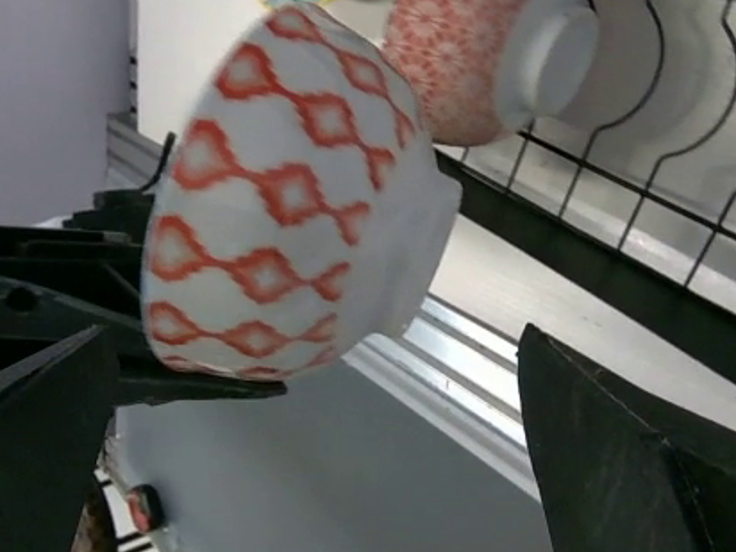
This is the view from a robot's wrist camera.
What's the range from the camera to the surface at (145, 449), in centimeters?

96.8

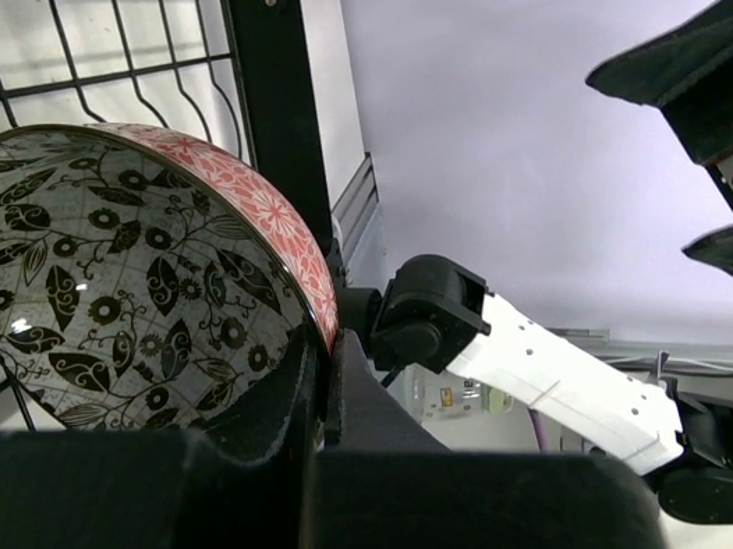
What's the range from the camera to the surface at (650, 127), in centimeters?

60.6

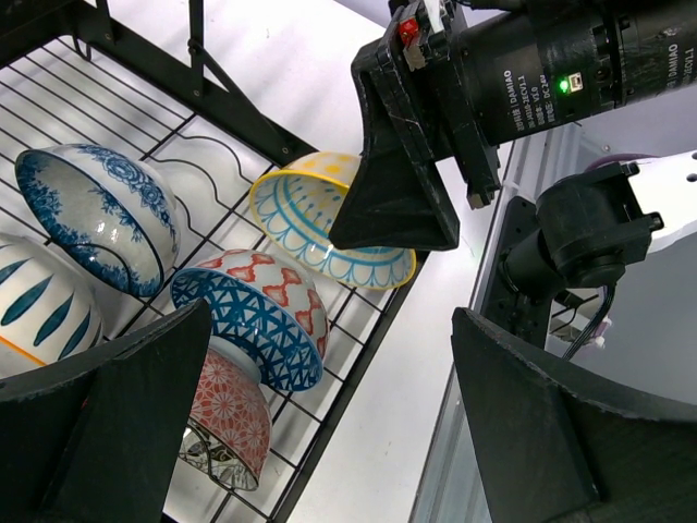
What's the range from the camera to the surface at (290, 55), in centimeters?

50.6

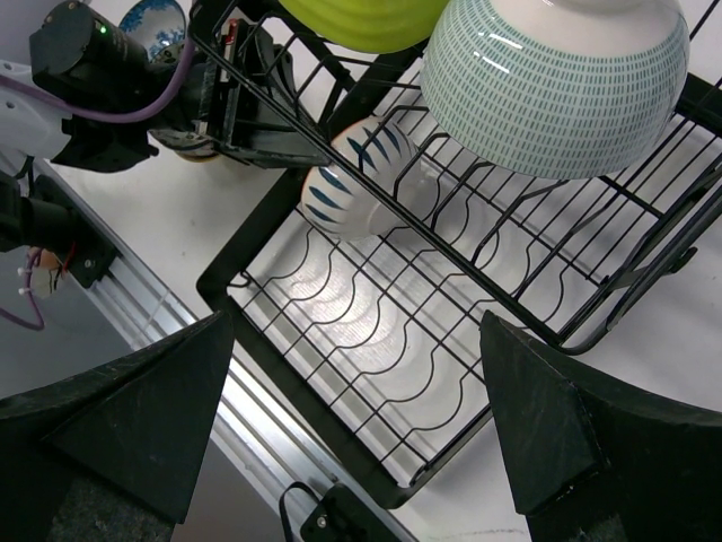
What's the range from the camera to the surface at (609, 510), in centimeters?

6.9

